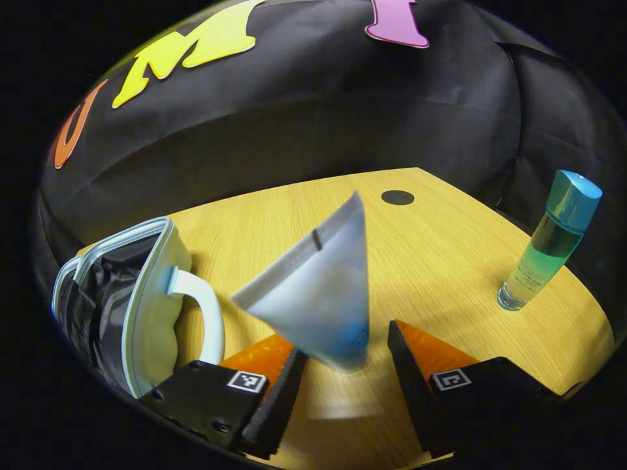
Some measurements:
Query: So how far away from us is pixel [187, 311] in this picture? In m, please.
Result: Close to 0.17 meters.
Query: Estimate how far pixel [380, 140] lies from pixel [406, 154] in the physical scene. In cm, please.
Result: 7 centimeters
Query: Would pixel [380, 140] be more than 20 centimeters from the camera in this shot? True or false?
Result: true
